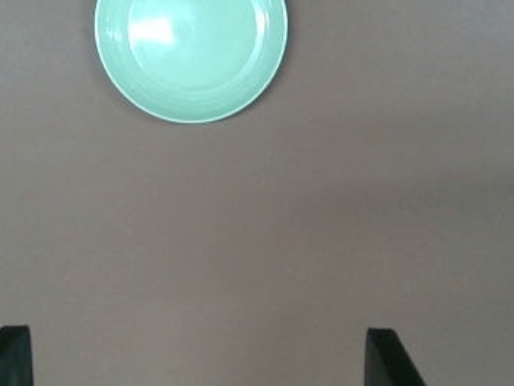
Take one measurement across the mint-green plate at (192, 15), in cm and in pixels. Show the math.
Real size ≈ 19.9 cm
Edges: (95, 24), (286, 24)
Size in pixels = 286 - 95 = 191 px
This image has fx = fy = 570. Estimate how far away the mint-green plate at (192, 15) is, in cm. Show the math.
Depth = focal length · real size / size in pixels = 570 · 19.9 / 191 = 59.4 cm
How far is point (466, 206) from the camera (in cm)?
63.9
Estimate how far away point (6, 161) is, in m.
0.629
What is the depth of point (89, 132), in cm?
62.5
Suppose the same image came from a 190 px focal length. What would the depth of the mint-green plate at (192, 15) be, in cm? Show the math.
Depth = focal length · real size / size in pixels = 190 · 19.9 / 191 = 19.8 cm
